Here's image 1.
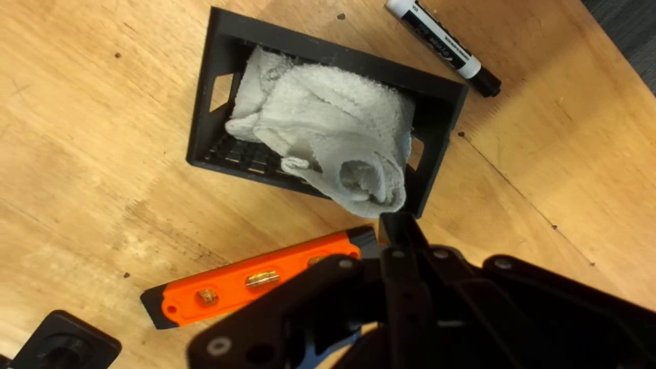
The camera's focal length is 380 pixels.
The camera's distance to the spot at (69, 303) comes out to 0.361 metres.
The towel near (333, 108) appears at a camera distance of 0.196 metres.
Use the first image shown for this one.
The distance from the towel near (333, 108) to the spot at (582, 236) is 0.333 metres.
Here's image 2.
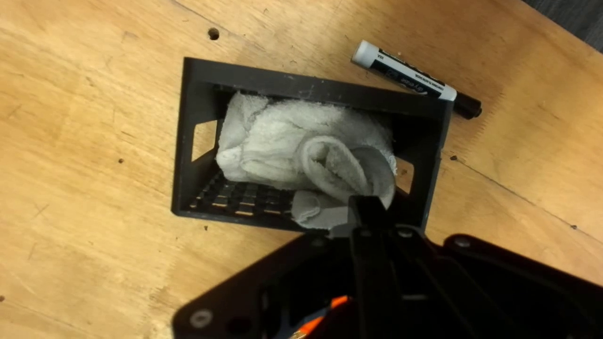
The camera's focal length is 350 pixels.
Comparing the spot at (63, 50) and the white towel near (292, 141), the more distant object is the spot at (63, 50).
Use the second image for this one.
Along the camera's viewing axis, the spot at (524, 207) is 0.331 metres out.
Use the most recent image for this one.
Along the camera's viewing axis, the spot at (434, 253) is 0.110 metres out.
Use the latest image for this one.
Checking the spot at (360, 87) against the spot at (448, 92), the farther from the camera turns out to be the spot at (448, 92).
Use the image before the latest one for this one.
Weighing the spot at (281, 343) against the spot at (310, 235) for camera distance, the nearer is the spot at (281, 343).
